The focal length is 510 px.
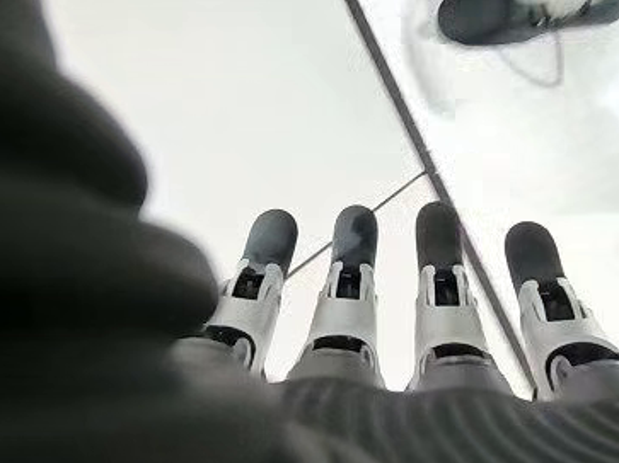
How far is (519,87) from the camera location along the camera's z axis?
0.557m

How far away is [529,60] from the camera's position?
537 mm

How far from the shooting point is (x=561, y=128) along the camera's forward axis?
1.804 feet

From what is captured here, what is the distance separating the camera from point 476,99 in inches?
23.07

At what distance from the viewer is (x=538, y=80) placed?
0.544 m

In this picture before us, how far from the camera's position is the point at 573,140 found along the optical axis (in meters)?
0.547

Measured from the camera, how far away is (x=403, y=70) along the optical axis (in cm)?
61.4

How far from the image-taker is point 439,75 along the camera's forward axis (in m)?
0.596

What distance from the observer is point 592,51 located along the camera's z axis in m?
0.502
